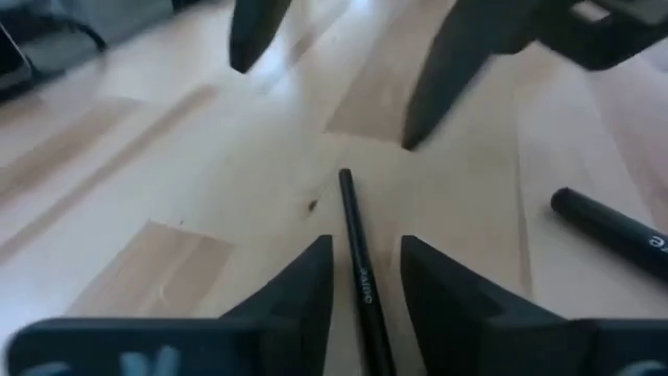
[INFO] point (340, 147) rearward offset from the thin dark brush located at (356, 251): 1.3 inches
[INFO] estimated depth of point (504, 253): 4.3 inches
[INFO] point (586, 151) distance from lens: 5.1 inches
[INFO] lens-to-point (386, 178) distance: 5.1 inches
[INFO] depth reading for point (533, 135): 5.4 inches
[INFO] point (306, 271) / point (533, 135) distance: 4.4 inches
